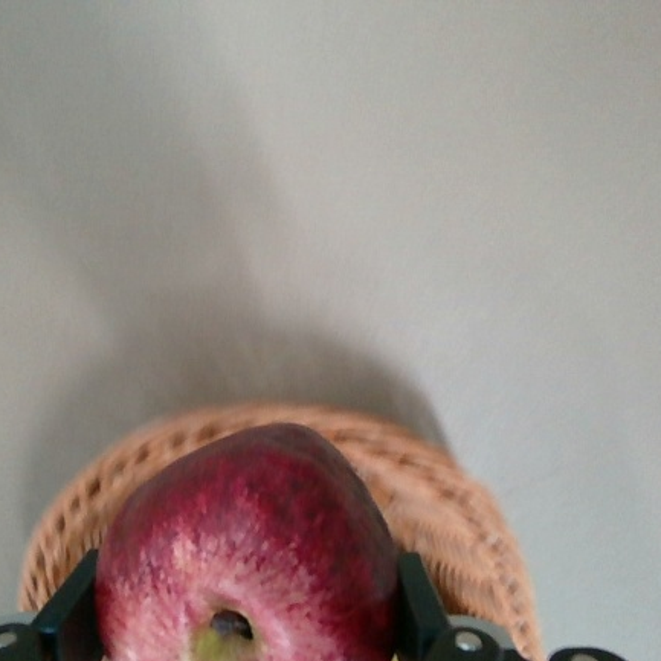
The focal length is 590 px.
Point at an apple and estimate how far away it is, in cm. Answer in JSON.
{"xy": [246, 571], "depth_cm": 11.7}
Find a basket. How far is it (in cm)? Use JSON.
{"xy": [443, 518], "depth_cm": 27.7}
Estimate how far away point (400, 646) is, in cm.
13.6
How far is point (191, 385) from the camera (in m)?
0.306
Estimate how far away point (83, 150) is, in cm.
27.0
